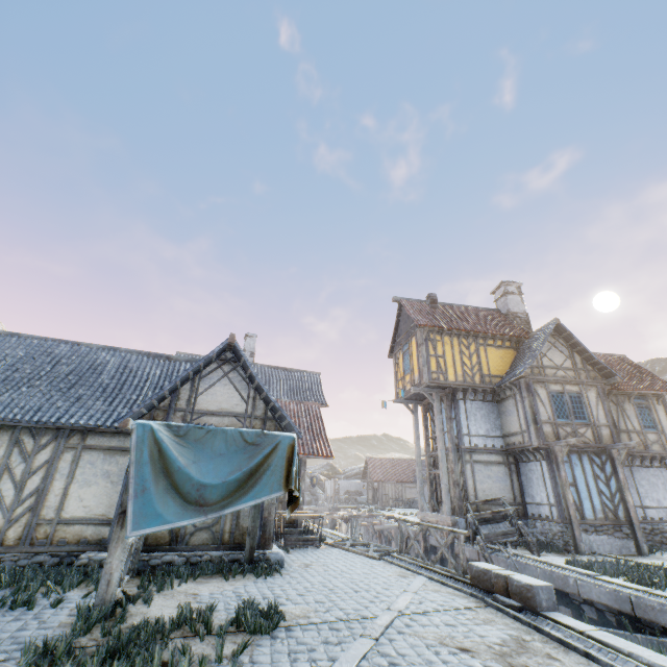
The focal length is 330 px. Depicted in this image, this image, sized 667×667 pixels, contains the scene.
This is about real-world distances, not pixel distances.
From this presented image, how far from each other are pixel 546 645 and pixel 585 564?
6.91m

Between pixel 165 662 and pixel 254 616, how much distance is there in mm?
1338

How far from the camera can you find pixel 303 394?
2289 cm

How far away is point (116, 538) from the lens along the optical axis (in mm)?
5805

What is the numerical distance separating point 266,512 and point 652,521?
17912 millimetres

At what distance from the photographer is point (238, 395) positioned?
35.9ft

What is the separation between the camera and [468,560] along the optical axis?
45.6 feet

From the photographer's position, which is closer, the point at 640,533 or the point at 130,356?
the point at 130,356

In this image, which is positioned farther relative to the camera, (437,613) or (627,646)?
(437,613)

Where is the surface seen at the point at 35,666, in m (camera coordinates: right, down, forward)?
(-3.47, 3.88, 3.88)

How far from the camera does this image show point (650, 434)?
16.5 meters

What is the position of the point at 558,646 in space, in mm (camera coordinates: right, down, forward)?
(3370, 4699, 5004)

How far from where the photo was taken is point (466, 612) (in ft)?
20.7

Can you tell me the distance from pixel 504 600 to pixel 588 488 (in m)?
10.7

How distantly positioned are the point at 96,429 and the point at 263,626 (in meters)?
7.24

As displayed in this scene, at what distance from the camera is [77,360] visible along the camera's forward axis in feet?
36.5

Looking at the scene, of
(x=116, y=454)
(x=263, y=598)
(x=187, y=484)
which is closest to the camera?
(x=187, y=484)

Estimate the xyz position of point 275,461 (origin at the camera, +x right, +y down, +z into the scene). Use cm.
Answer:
(-119, 264, 689)

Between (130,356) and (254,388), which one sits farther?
(130,356)

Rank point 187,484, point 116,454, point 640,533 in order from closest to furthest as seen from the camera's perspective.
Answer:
1. point 187,484
2. point 116,454
3. point 640,533

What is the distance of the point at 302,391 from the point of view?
23.3 meters

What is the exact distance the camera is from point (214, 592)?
691 centimetres

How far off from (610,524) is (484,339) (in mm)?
9365
